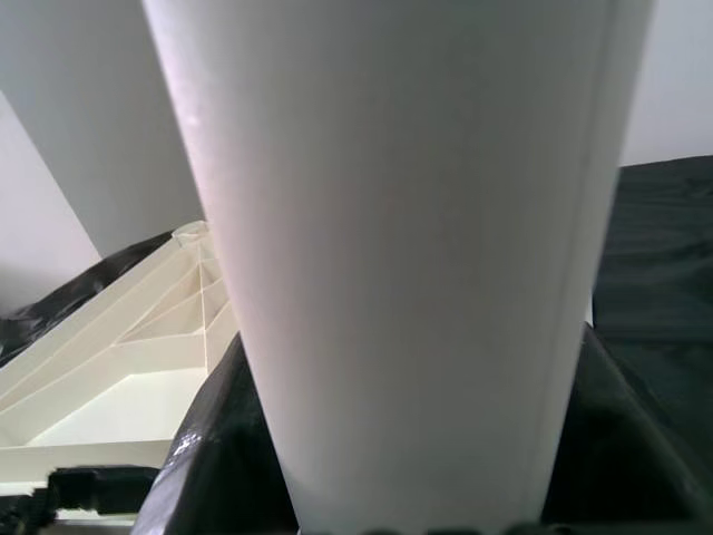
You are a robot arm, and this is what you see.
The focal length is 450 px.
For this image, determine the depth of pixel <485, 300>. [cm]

5.3

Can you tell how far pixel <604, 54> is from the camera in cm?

4.3

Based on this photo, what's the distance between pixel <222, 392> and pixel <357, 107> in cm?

4.3

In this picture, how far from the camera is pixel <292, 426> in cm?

5.5

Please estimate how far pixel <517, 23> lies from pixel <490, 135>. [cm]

1.0

